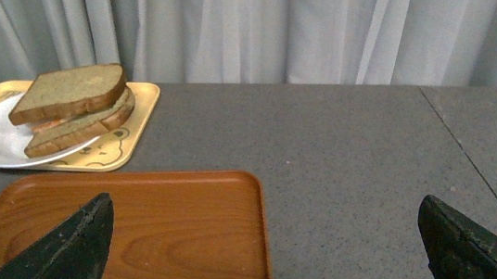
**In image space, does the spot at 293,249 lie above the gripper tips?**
No.

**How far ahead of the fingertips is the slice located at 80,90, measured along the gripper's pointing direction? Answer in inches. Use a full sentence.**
Ignoring sideways offset, the slice located at 80,90 is ahead of the fingertips along the tool axis by 14.5 inches.

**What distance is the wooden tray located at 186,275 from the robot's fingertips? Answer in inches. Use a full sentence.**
From the fingertips, the distance to the wooden tray located at 186,275 comes to 11.1 inches.

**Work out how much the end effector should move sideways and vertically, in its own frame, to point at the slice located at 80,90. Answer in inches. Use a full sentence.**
In the gripper's own frame, pointing the fingers straight at the slice located at 80,90 calls for a shift of 8.5 inches left and 5.5 inches down.

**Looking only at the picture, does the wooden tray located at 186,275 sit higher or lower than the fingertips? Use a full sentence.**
In the picture, the wooden tray located at 186,275 appears lower than the fingertips.

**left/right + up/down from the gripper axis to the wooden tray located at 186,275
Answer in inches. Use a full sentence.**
In the end effector's frame, pointing the fingers straight at the wooden tray located at 186,275 calls for a shift of 2.2 inches left and 9.1 inches down.

